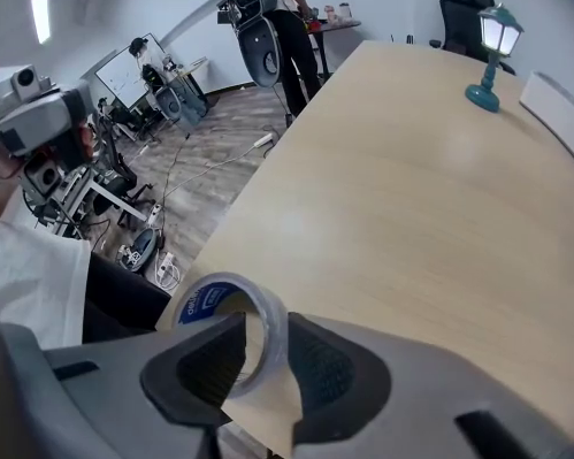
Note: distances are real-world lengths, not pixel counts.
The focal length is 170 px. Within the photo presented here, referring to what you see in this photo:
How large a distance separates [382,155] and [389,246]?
0.115 meters

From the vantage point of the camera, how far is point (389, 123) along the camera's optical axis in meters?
0.212

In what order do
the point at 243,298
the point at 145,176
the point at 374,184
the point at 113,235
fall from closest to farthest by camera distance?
1. the point at 243,298
2. the point at 374,184
3. the point at 113,235
4. the point at 145,176

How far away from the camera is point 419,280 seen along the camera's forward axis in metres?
0.129

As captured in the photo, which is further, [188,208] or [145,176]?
[145,176]

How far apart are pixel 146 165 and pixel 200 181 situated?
169.4 centimetres

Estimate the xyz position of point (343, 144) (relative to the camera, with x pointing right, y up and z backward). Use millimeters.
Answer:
(77, 112, -214)

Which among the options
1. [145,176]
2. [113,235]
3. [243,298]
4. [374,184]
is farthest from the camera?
[145,176]

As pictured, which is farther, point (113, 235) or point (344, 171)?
point (113, 235)

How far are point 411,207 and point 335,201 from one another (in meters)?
0.077

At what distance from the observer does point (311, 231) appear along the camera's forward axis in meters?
0.173

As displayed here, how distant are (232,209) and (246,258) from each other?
0.071 m

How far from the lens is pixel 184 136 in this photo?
2160 millimetres

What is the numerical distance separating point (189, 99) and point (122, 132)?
121.10 inches

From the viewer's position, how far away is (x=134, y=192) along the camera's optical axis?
1925 mm

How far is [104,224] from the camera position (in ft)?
6.136

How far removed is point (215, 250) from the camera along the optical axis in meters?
0.193

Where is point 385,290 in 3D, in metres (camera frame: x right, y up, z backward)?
(0.083, -0.050, -0.133)

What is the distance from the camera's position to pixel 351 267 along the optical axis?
14.9 cm

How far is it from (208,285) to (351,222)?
5.57 inches

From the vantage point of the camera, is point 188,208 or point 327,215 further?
point 188,208

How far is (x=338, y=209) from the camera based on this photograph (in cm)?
17.6

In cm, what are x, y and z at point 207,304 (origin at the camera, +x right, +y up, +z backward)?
(-7.1, -6.9, -14.0)
